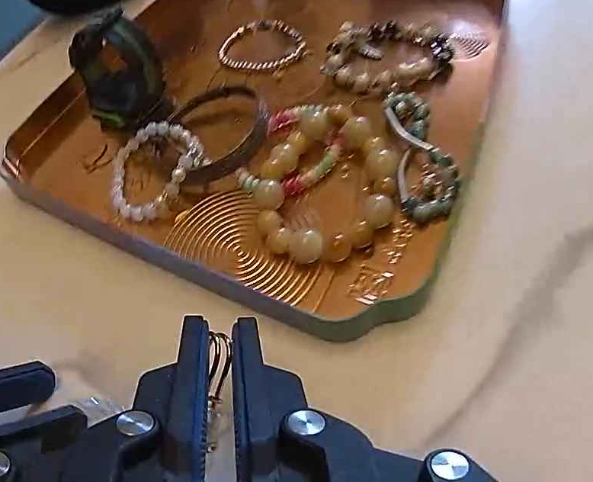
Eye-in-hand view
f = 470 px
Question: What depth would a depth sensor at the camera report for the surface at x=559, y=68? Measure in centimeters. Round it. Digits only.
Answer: 21

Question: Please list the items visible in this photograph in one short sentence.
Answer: The photograph shows a copper-coloured tray, several beaded bracelets, a dark bangle, a dark green watch, a black gripper and a small gold-coloured item held in its jaws.

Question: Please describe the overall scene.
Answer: A copper-coloured tray with engraved concentric circles rests on a pale, veined surface and contains an assortment of beaded bracelets, a dark bangle and a dark watch. In the foreground, a black two-jawed gripper holds a small, gold-coloured looped item in front of the tray.

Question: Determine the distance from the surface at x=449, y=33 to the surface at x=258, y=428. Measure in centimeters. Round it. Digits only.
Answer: 24

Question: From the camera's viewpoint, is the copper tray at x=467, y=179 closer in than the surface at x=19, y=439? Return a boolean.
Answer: False

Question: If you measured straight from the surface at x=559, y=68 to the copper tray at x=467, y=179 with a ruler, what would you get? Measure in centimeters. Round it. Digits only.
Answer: 11

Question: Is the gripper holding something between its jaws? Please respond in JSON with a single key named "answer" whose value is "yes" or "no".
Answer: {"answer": "yes"}

